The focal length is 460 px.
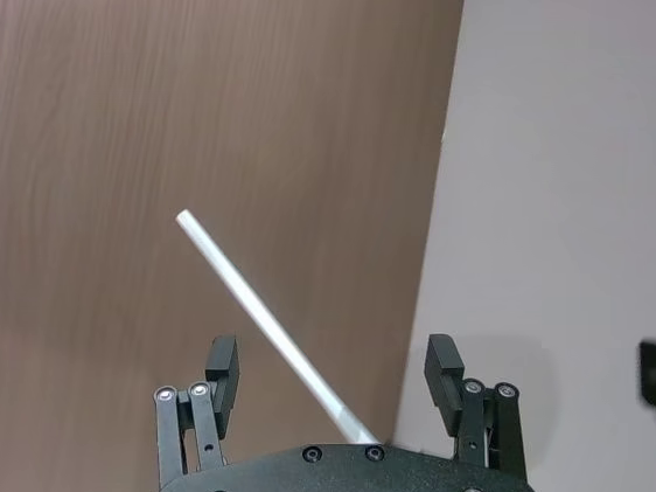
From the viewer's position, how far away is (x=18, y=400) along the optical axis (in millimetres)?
315

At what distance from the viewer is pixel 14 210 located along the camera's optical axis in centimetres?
30.4

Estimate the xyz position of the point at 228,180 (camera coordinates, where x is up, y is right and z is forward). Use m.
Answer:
(0.057, -0.087, 0.401)

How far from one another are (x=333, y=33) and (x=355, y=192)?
0.161m

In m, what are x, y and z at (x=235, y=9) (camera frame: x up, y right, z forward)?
(0.200, -0.079, 0.390)

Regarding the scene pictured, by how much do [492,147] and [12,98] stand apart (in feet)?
1.539

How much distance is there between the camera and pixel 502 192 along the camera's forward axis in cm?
52.1

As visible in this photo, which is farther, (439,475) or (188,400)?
(188,400)

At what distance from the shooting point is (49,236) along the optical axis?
319mm

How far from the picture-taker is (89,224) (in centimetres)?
33.4

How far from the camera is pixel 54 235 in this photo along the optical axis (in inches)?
12.60

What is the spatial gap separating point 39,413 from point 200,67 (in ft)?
0.961

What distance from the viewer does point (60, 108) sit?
315 millimetres

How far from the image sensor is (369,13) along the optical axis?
49.2cm

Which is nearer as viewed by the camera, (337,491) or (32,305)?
(337,491)

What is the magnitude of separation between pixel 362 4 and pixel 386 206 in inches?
8.50

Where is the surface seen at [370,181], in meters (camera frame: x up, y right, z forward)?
(0.072, 0.047, 0.517)

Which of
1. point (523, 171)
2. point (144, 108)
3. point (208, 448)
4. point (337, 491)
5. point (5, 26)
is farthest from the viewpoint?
point (523, 171)

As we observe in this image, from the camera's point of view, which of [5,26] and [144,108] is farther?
[144,108]

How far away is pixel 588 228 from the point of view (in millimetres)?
441

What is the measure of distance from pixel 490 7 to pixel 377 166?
0.843 feet

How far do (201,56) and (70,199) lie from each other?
0.155m

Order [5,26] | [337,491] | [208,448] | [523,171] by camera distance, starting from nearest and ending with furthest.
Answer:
1. [337,491]
2. [208,448]
3. [5,26]
4. [523,171]
